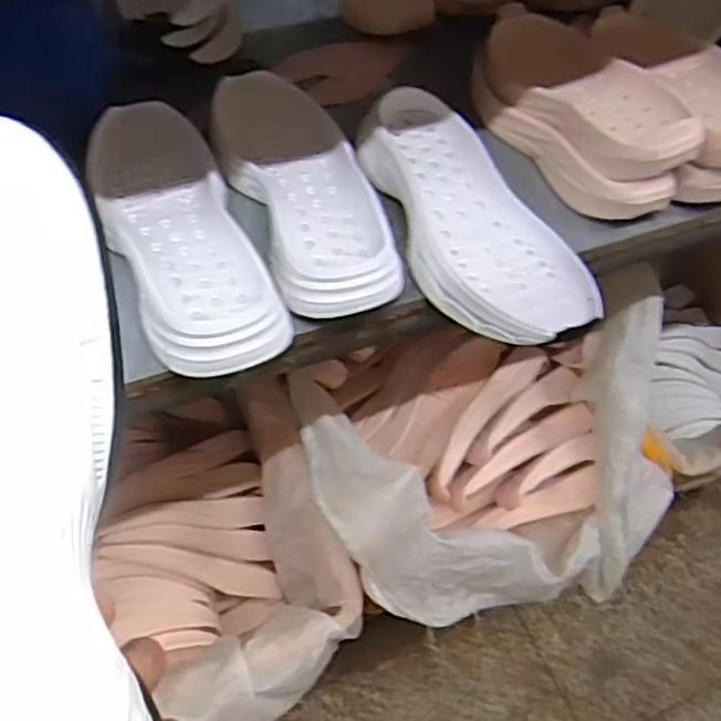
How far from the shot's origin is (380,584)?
84.5cm

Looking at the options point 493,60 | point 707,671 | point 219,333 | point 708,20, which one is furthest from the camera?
point 707,671

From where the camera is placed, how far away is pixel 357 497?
88.6 cm

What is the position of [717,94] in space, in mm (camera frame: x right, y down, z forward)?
(326, -243, 667)

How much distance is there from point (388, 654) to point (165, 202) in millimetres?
1003

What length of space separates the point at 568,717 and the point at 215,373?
3.567ft

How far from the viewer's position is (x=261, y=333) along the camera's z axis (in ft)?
1.707

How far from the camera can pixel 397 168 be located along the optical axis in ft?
2.047

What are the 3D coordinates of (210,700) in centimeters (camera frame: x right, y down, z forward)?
(-16.9, 38.3, 82.1)

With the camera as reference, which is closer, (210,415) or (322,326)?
(322,326)

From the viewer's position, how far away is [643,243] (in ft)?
2.116

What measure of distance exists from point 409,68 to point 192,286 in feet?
1.325

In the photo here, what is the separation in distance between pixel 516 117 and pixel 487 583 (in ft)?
1.723

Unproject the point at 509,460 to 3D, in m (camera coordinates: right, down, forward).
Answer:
(0.187, 0.126, 0.918)

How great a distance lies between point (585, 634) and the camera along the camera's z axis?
1381 mm

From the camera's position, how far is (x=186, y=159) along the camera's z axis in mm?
639

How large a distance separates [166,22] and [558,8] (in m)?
0.433

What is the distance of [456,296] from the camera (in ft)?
1.871

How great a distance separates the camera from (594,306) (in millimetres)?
543

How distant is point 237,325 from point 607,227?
14.18 inches

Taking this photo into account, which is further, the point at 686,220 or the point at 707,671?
the point at 707,671

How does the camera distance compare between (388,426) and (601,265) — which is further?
(388,426)

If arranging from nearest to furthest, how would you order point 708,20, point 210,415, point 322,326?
1. point 322,326
2. point 708,20
3. point 210,415
